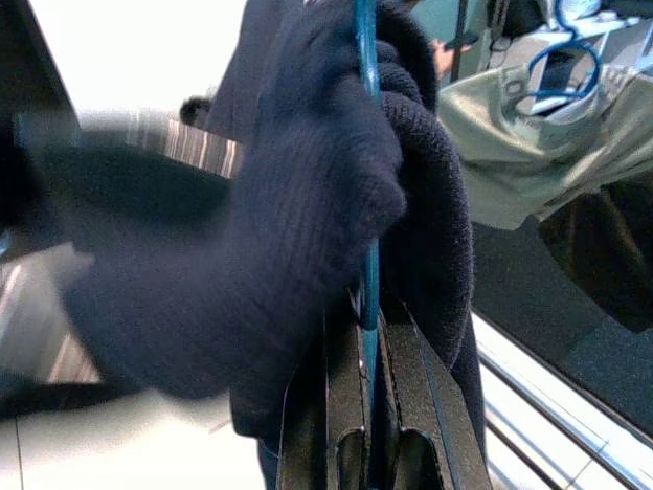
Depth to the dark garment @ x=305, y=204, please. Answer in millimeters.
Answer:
about 69 mm
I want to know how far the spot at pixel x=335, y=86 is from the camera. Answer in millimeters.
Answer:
about 76 mm
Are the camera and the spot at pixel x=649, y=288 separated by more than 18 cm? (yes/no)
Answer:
yes
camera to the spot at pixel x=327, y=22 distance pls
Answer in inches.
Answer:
about 3.3 in
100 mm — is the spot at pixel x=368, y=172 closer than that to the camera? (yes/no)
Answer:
yes
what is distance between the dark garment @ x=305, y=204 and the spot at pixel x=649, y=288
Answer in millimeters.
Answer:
about 427 mm
